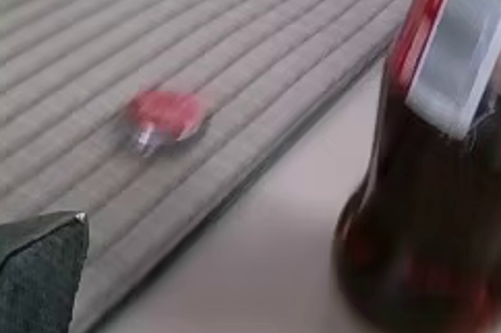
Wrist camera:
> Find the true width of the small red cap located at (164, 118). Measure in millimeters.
23 mm
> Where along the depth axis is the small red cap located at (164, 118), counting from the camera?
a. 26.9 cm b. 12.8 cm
a
